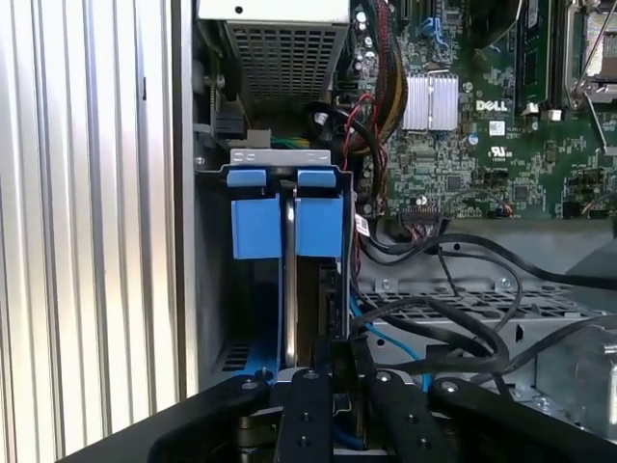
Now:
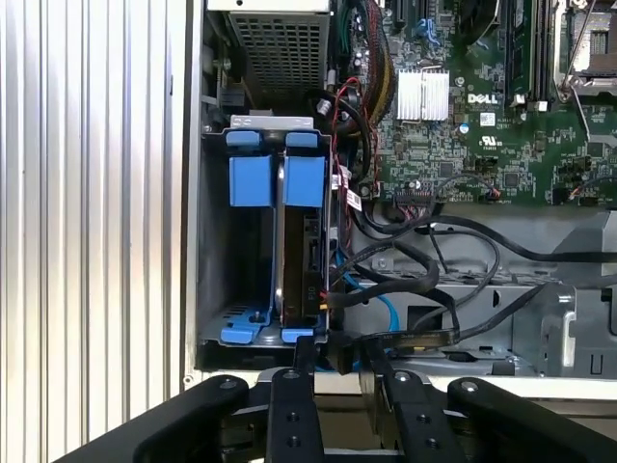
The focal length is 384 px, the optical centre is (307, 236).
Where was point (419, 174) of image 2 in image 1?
[425, 188]
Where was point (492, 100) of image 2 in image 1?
[501, 107]
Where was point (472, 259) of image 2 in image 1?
[480, 277]
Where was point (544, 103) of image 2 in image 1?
[558, 112]
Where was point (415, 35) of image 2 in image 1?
[419, 34]
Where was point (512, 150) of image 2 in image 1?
[522, 162]
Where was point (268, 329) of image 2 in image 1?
hidden
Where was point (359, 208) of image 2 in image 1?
[366, 234]
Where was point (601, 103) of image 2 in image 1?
[612, 110]
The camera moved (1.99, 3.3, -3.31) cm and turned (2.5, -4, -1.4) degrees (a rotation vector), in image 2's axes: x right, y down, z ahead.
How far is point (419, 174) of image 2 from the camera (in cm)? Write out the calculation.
Same point in image 1: (425, 188)
Lens distortion: small
Corrected for the turn = (425, 188) rotated by (-2.5, 4, 1.4) degrees = (455, 207)
Parallax in x = 455 - 419 = 36 px
Pixels from centre = 455 - 307 = 148 px
Depth = (focal length * move right - pixels from centre * move ahead) / parallax = (384 * 1.99 - 148 * (-3.31)) / 36 = (764.16 - (-489.88)) / 36 = 1254.04 / 36 = 34.8 cm
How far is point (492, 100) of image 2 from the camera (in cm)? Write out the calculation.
Same point in image 1: (501, 107)
Lens distortion: small
Corrected for the turn = (501, 107) rotated by (-2.5, 4, 1.4) degrees = (536, 126)
Parallax in x = 536 - 492 = 44 px
Pixels from centre = 536 - 307 = 229 px
Depth = (focal length * move right - pixels from centre * move ahead) / parallax = (384 * 1.99 - 229 * (-3.31)) / 44 = (764.16 - (-757.99)) / 44 = 1522.15 / 44 = 34.6 cm
